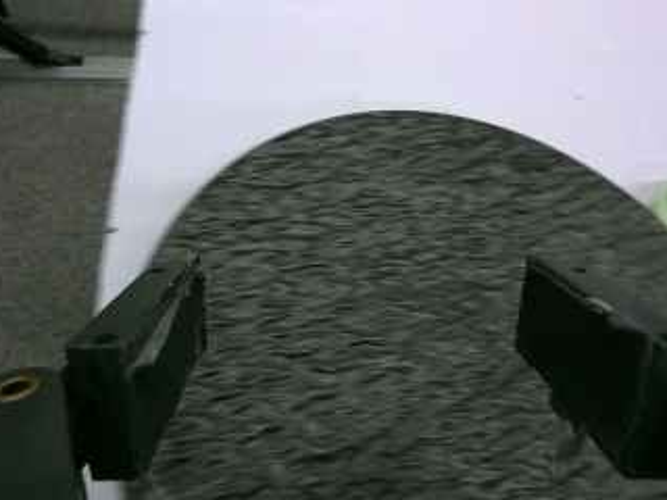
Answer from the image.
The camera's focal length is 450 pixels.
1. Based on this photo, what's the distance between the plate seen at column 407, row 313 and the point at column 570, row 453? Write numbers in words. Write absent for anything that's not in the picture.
Seven centimetres
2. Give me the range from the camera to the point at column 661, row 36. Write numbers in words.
Thirty-one centimetres
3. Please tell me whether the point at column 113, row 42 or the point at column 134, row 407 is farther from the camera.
The point at column 113, row 42
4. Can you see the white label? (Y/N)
N
